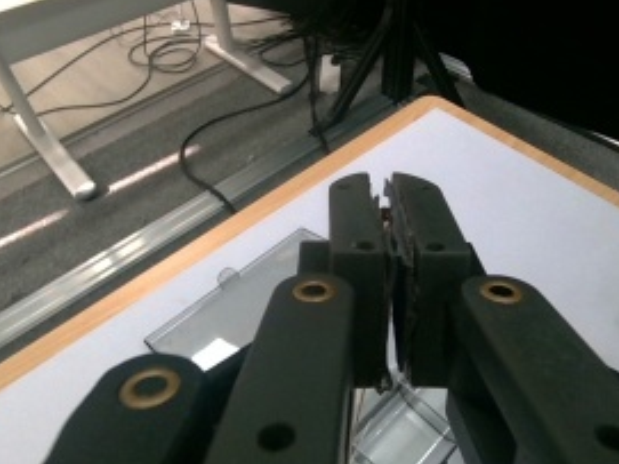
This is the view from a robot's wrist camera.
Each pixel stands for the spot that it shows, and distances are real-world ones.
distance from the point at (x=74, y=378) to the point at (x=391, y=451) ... 26.4 cm
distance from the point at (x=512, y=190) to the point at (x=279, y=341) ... 52.3 cm
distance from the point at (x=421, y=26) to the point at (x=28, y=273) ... 130.5 cm
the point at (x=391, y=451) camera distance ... 36.5 cm
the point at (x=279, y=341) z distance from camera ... 6.6 cm
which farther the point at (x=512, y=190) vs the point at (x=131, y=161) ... The point at (x=131, y=161)
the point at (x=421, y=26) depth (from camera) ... 149.2 cm
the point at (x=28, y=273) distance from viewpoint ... 133.0 cm
